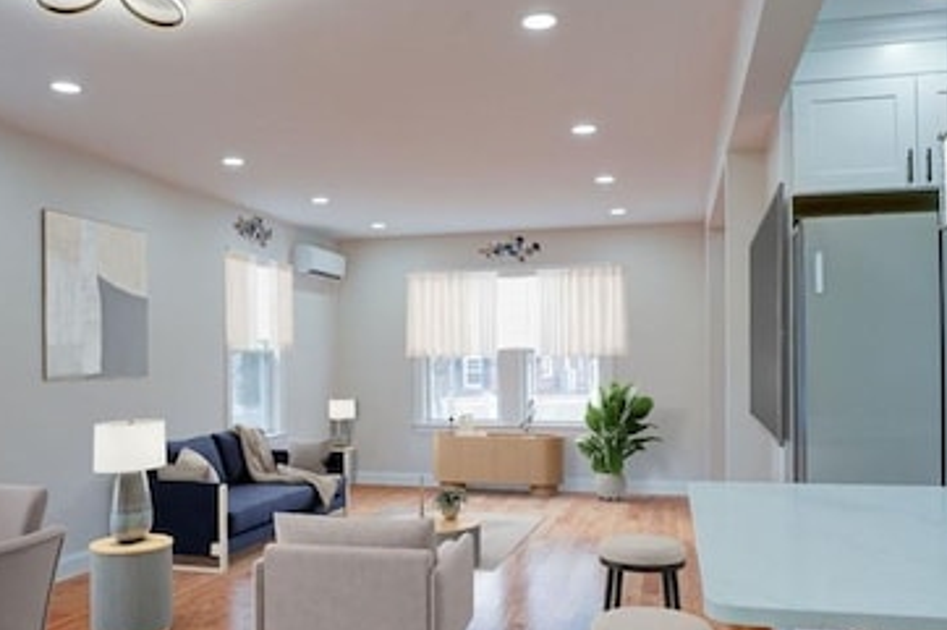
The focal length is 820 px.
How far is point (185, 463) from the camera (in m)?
5.50
